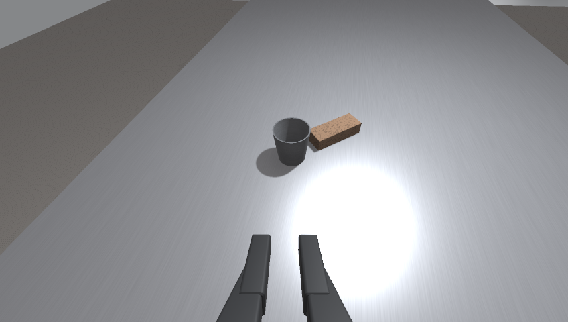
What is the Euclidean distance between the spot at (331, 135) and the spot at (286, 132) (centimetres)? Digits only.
9.4
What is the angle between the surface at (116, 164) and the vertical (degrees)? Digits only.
90
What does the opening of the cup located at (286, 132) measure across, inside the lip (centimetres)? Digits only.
6.7
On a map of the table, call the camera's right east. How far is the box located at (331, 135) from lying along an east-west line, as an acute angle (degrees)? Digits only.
29
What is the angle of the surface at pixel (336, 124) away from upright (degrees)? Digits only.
90
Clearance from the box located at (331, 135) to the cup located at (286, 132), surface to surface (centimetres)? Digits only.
2.5
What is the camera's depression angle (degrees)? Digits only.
49
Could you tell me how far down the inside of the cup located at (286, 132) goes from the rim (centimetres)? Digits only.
6.5
